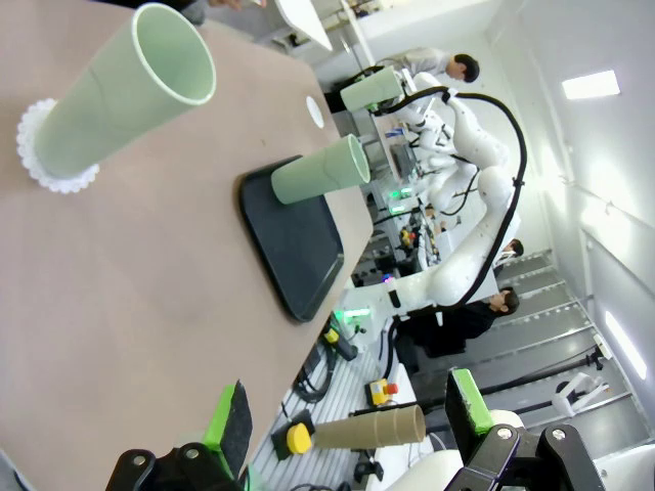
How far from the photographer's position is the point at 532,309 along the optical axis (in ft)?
14.275

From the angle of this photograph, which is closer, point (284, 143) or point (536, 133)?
point (284, 143)

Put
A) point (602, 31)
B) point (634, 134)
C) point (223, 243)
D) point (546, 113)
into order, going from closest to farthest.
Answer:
1. point (223, 243)
2. point (602, 31)
3. point (634, 134)
4. point (546, 113)

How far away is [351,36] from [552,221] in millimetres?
3551

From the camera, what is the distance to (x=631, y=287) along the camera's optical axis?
2766mm

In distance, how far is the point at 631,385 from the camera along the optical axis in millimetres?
2507

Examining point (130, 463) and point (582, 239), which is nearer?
point (130, 463)

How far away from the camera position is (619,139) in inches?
91.77

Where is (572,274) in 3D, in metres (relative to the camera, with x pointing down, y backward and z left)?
(0.305, -4.218, -3.274)

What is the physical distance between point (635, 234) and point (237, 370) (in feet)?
11.582

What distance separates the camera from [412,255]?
259.7 cm

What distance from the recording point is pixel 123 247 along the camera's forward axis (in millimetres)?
327

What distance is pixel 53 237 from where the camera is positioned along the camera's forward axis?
255 millimetres

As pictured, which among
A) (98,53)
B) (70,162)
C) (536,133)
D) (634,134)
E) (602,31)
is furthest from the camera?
(536,133)

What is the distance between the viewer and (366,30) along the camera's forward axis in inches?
142.11

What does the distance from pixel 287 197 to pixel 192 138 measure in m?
0.221

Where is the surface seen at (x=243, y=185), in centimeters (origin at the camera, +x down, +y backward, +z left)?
(-9.8, -53.8, 12.4)

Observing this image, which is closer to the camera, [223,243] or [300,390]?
[223,243]

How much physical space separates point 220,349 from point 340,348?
2.067 ft

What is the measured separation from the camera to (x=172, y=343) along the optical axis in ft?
1.160

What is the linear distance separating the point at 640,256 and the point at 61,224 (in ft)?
12.310

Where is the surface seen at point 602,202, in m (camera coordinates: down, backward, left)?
(-0.493, -2.963, -2.729)

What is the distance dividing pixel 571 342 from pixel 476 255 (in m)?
3.660
